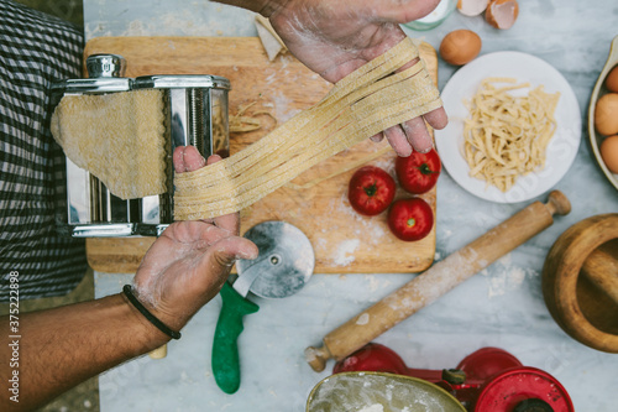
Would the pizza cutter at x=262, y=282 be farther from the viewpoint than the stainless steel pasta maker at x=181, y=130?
yep

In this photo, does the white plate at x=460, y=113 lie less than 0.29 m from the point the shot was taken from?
nope

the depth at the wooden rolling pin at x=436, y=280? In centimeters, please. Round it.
71 cm.

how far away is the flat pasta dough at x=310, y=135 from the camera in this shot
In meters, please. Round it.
Roughly 0.61 m.

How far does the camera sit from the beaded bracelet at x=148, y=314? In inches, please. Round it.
I'd say 23 in.

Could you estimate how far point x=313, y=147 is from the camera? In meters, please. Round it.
Point x=313, y=147 sits about 0.61 m away.

